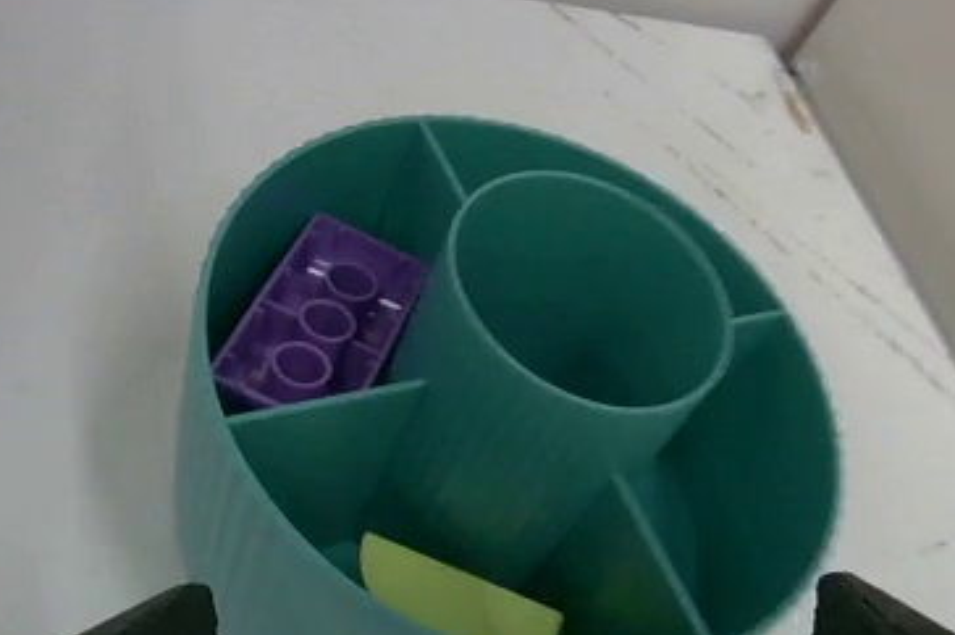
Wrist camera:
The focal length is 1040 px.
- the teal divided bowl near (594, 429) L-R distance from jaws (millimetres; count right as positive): +14
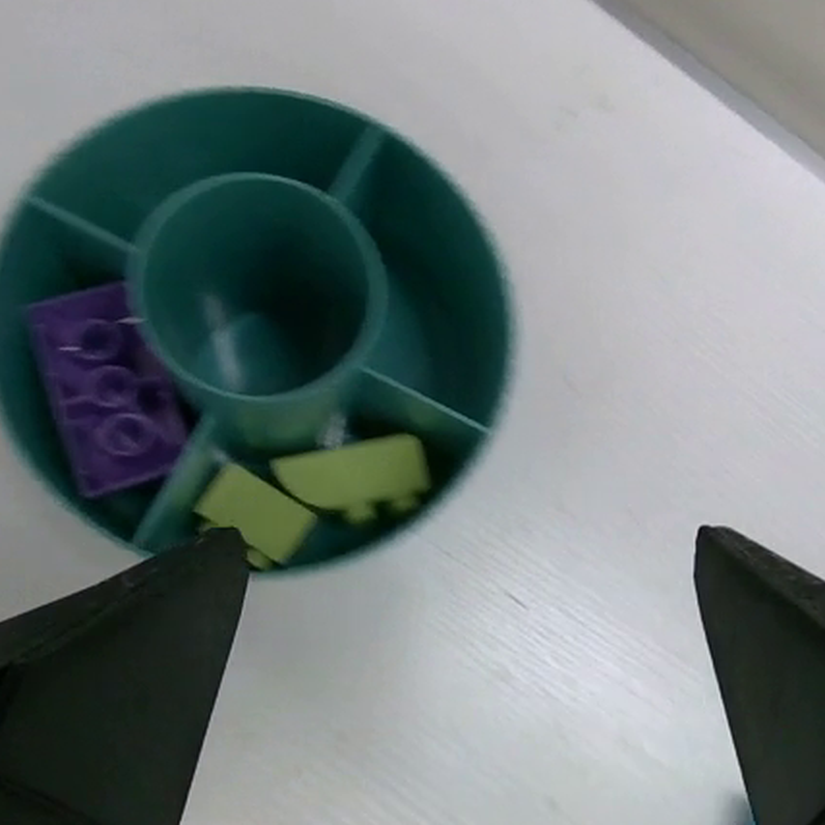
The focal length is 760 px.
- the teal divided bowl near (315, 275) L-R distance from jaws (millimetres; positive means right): -51
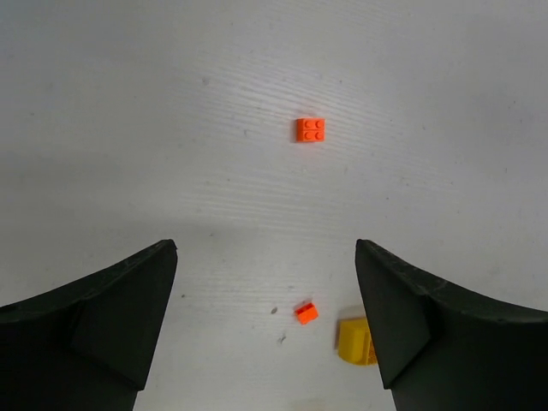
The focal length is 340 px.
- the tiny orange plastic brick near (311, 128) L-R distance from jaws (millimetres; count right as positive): +30
